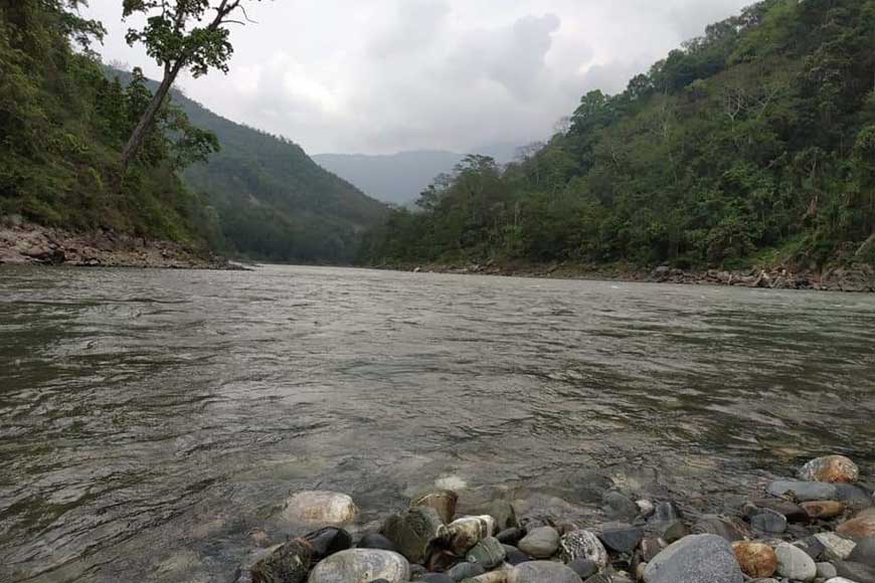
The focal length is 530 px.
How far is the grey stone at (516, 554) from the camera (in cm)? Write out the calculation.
Edges: (505, 545), (526, 561)
Actual span ≈ 10.3 cm
Span in pixels = √((526 − 505)² + (561 − 545)²) = 26 px
Distance from the camera = focal length × actual span ÷ span in pixels = 530 × 10.3 ÷ 26 = 210.0 cm
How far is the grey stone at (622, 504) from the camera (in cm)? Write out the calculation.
Edges: (602, 508), (638, 509)
Actual span ≈ 16.9 cm
Span in pixels = √((638 − 602)² + (509 − 508)²) = 36 px
Distance from the camera = focal length × actual span ÷ span in pixels = 530 × 16.9 ÷ 36 = 248.8 cm
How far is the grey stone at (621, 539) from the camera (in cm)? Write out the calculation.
Edges: (594, 531), (642, 535)
Actual span ≈ 20.2 cm
Span in pixels = √((642 − 594)² + (535 − 531)²) = 48 px
Distance from the camera = focal length × actual span ÷ span in pixels = 530 × 20.2 ÷ 48 = 223.0 cm
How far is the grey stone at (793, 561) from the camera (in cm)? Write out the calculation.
Edges: (777, 566), (817, 566)
Actual span ≈ 15.2 cm
Span in pixels = 817 − 777 = 40 px
Distance from the camera = focal length × actual span ÷ span in pixels = 530 × 15.2 ÷ 40 = 201.4 cm
